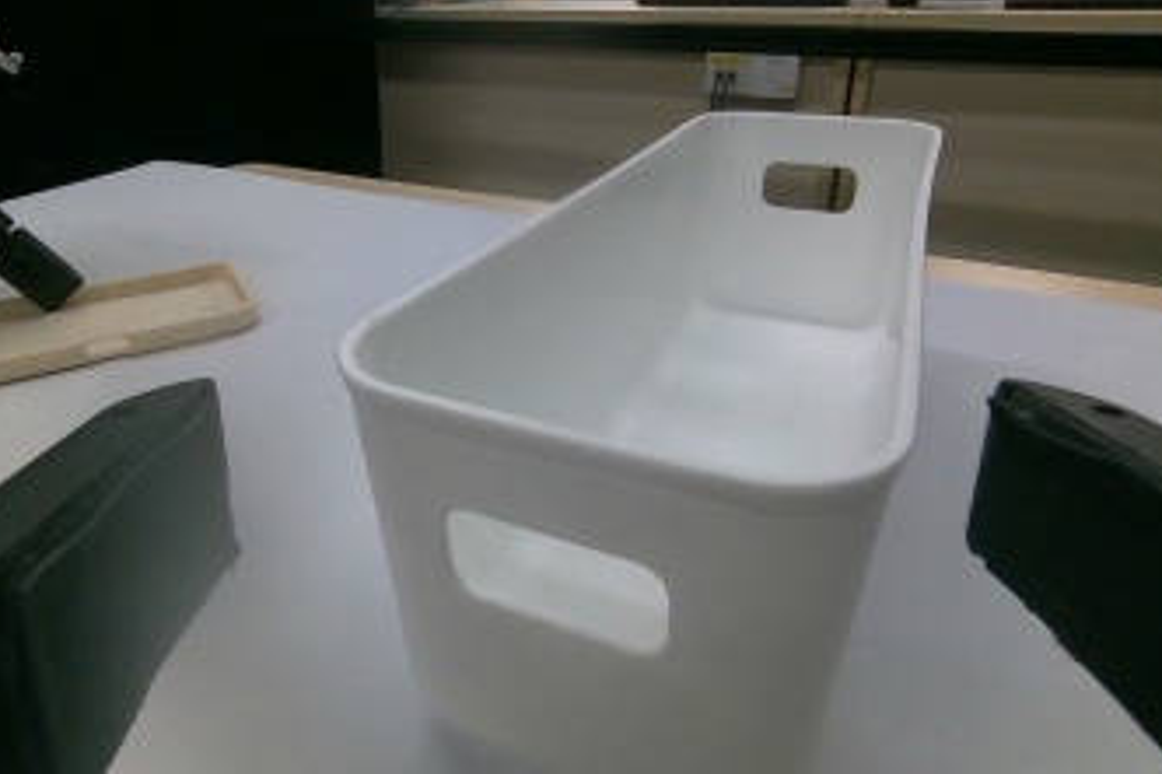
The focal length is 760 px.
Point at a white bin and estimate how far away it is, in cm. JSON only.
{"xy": [635, 394], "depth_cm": 30.2}
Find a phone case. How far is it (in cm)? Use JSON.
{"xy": [61, 341], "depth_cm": 36.6}
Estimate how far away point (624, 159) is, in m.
1.627
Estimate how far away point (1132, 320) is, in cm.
35.7
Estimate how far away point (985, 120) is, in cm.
130.6
